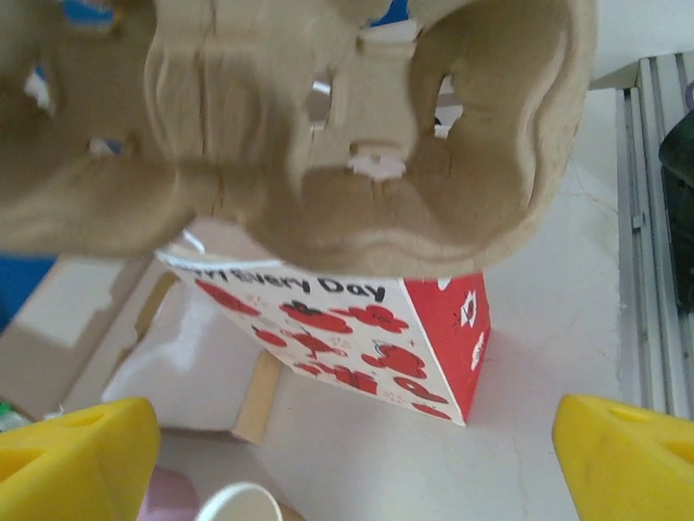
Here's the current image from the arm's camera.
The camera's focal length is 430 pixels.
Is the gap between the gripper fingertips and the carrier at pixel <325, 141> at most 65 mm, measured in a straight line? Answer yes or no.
No
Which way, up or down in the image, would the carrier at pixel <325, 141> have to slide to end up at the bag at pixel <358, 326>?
Down
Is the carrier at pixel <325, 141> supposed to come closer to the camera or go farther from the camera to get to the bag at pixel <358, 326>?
Farther
